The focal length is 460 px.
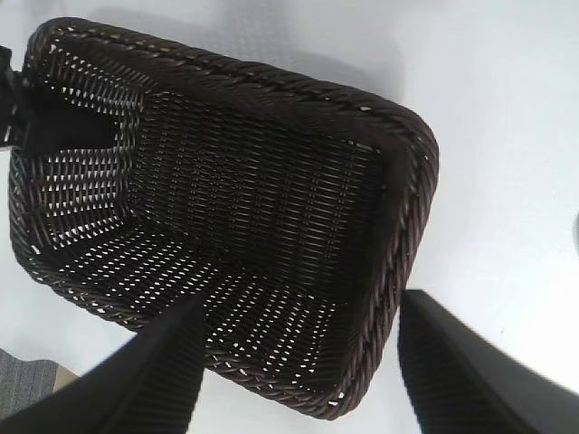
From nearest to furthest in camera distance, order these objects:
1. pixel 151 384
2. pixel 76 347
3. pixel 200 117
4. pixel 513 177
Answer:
pixel 151 384, pixel 513 177, pixel 200 117, pixel 76 347

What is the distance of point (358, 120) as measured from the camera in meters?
0.251

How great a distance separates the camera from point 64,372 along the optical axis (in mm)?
485

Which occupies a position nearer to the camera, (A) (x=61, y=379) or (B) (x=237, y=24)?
(B) (x=237, y=24)

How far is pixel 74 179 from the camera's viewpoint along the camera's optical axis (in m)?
0.376

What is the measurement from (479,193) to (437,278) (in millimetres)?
68

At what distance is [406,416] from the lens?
1.187ft

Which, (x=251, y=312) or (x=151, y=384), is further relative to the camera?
(x=251, y=312)

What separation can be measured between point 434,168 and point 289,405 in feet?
0.539

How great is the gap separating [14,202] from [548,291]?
1.275 ft

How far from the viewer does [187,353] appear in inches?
4.11

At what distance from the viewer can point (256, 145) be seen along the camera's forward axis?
372 millimetres

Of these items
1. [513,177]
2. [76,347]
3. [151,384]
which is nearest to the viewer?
[151,384]

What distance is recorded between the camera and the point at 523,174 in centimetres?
31.5

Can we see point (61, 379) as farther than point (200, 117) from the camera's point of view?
Yes

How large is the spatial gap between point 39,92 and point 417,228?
0.909 ft

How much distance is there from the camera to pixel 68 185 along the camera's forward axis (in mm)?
373

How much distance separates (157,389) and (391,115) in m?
0.186

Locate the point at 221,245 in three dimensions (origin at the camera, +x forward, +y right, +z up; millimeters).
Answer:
(389, -60, -33)

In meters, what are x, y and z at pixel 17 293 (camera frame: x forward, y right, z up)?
(0.488, -0.286, -0.090)

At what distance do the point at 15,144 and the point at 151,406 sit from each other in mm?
314

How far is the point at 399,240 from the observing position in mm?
245

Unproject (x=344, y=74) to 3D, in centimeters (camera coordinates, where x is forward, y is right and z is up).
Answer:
(34.9, 3.9, 9.9)
